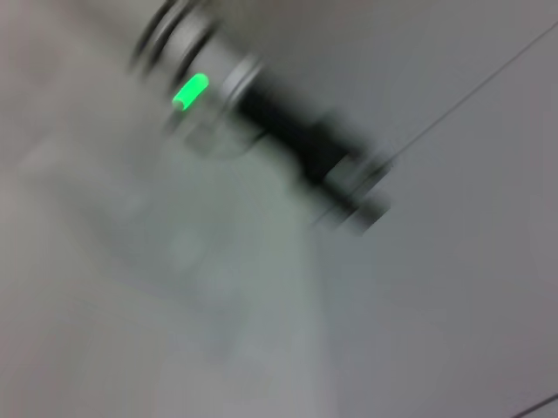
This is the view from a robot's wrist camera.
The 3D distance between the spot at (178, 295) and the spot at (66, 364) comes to 0.13 m.
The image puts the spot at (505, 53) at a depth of 0.69 m.
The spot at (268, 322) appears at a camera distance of 0.58 m.
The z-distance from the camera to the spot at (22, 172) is 0.45 m.
